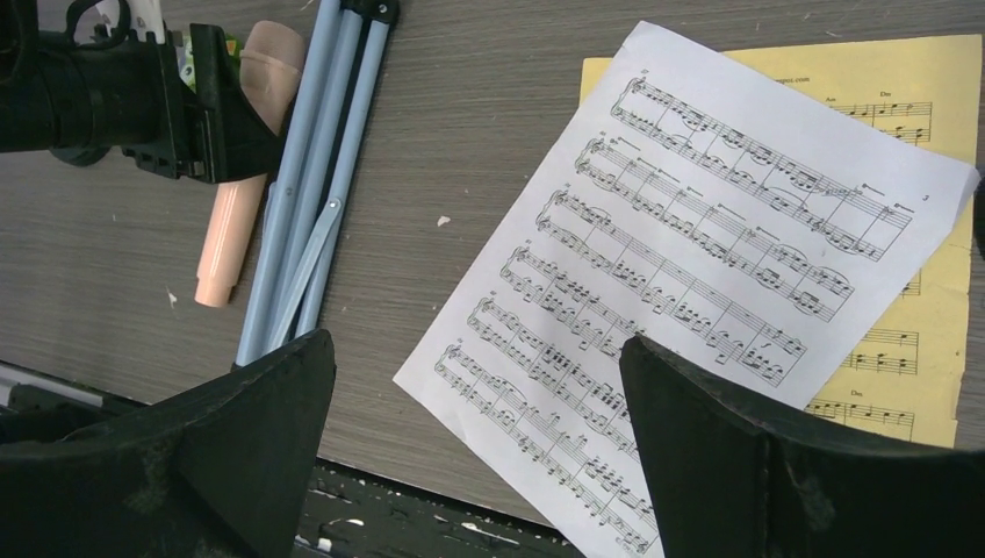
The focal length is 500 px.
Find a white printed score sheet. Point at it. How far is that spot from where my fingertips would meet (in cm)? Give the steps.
Where the fingertips would meet: pixel (476, 346), depth ≈ 14.9 cm
White printed score sheet: pixel (697, 256), depth ≈ 30.1 cm
Ahead = object depth - fingertip depth = 30.1 - 14.9 = 15.2 cm
Right of the fingertips ≈ 13.0 cm
Down from the fingertips ≈ -3.5 cm
Distance = √(ahead² + right² + down²) = √(15.2² + 13.0² + (-3.5)²) = 20.3 cm
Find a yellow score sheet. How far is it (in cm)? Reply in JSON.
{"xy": [919, 349], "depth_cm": 25.8}
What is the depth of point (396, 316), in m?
0.372
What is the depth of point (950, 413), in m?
0.252
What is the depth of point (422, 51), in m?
0.384
